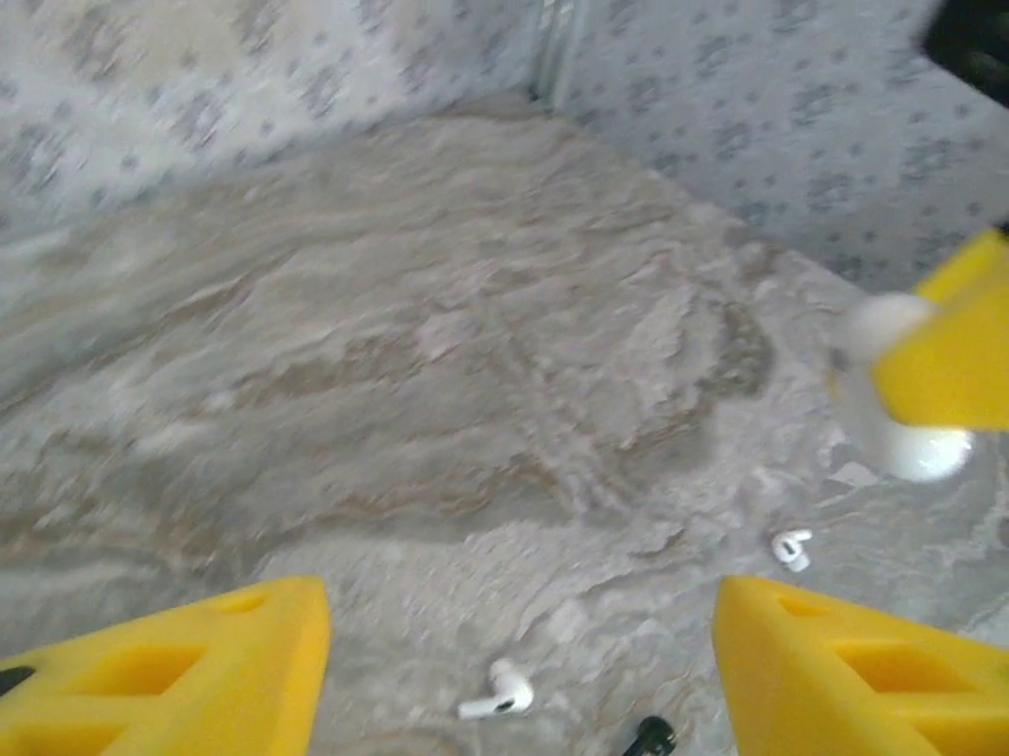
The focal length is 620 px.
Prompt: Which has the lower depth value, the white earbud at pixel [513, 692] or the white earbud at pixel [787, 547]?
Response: the white earbud at pixel [513, 692]

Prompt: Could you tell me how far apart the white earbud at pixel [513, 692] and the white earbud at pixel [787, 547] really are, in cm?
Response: ~18.2 centimeters

